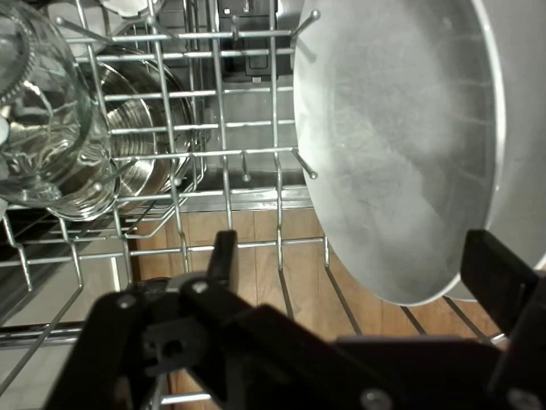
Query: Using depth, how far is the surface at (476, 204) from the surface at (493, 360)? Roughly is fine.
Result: 9 cm
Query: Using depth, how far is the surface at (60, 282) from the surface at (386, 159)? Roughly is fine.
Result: 50 cm
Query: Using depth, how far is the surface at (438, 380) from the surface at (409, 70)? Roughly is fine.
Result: 15 cm
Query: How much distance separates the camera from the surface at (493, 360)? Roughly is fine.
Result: 9 cm
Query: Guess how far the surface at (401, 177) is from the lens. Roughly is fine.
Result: 22 cm
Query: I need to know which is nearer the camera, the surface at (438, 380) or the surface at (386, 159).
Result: the surface at (438, 380)
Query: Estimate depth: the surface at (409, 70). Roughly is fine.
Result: 20 cm
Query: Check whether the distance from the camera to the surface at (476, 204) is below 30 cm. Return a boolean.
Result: true
